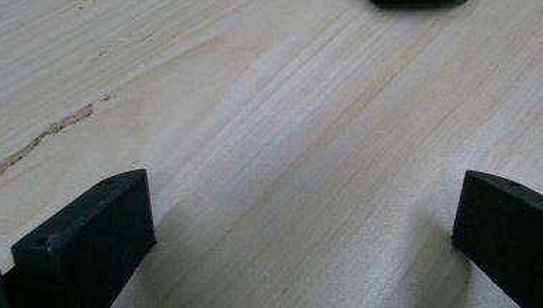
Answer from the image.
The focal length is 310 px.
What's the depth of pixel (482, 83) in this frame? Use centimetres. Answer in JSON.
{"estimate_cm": 12.5}
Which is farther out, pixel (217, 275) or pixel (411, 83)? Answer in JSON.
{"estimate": "pixel (411, 83)"}
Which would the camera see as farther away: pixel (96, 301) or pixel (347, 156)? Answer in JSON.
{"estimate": "pixel (347, 156)"}
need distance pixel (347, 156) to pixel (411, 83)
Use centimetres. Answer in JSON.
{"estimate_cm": 4.5}
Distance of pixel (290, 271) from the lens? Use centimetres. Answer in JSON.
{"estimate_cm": 9.3}
